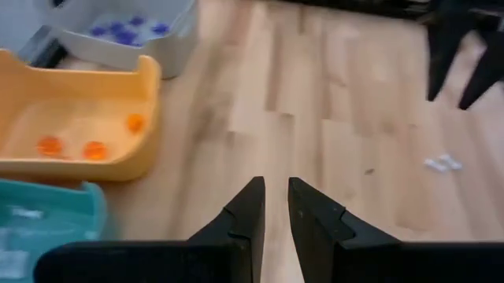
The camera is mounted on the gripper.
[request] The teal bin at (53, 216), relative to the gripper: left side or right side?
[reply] Left
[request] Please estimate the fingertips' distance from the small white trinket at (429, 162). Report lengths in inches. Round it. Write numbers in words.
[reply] Thirteen inches
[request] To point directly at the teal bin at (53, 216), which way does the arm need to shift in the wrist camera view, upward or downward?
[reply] Down
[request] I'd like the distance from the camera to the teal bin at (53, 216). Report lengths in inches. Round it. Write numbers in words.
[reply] Eleven inches
